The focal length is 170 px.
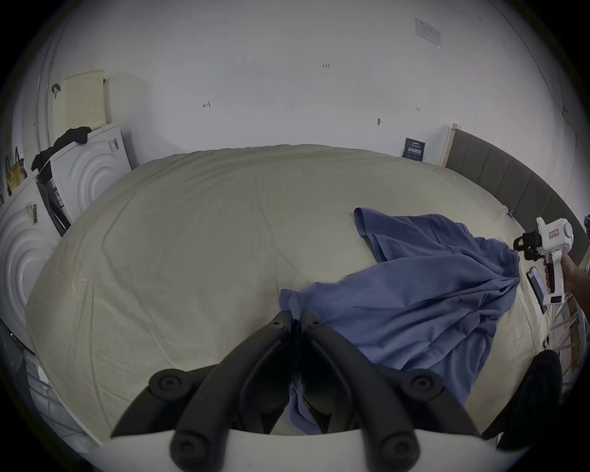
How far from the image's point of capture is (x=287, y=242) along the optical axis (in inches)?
10.99

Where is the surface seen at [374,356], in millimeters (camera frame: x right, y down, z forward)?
(83, 125, 143)

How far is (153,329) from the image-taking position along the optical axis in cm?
15.6

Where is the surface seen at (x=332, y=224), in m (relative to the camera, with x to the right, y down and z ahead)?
(0.070, -0.023, 0.319)

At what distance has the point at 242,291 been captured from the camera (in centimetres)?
21.3

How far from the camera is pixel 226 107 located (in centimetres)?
72.5

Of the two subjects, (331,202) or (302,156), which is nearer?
(331,202)

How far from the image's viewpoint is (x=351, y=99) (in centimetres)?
72.6

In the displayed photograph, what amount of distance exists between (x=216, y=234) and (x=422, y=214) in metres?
0.468

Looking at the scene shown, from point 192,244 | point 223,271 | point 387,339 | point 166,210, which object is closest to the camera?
point 387,339

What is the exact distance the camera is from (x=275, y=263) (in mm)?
248

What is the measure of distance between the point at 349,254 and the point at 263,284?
137 millimetres

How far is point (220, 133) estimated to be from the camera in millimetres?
820

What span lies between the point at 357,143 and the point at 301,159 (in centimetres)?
51.7

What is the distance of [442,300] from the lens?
0.182 meters

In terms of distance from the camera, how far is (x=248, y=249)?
0.879 feet

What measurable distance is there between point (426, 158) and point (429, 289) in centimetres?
122.7

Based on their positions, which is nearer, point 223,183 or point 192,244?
point 192,244

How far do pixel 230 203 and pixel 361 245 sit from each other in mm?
283

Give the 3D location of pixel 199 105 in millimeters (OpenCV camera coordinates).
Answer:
(-530, -728, 691)

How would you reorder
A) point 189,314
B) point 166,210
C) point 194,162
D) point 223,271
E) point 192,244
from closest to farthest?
point 189,314 → point 223,271 → point 192,244 → point 166,210 → point 194,162

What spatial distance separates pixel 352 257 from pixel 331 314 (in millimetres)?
114

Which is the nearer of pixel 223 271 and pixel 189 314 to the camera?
pixel 189 314
